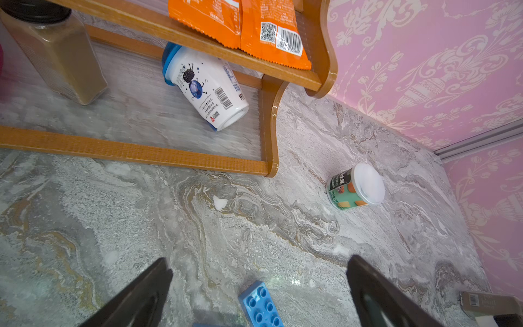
### Moving sideways at a steady speed, the rack at (128, 14) would exit the picture slowest by heading which way, left or right?
right

### If you had to point to where the rack at (128, 14) is, would you point right or left of centre?
left

